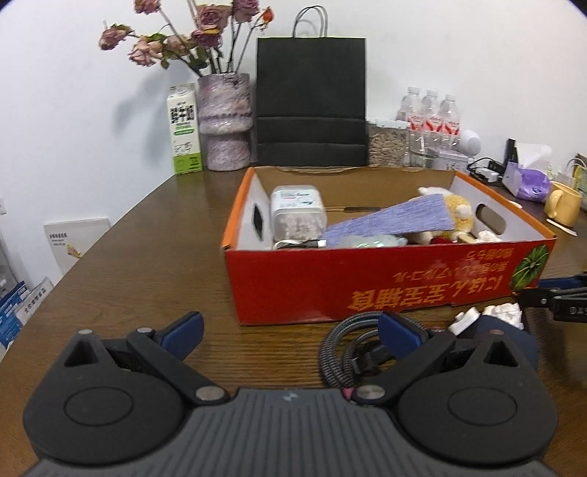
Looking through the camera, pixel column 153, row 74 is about 23.5 in away.
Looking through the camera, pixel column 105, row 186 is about 29.9 in away.
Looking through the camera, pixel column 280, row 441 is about 1.7 in away.
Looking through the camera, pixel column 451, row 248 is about 6.9 in away.
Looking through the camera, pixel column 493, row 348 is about 2.9 in away.
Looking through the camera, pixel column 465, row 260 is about 7.2 in away.
